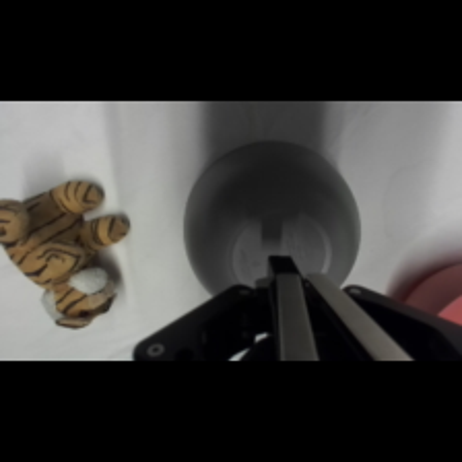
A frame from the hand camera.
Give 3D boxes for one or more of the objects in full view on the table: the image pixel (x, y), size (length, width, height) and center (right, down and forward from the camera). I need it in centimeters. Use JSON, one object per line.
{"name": "gray bowl", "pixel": [260, 201], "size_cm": [15.4, 12.0, 6.4], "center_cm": [3.4, -1.4, 22.5]}

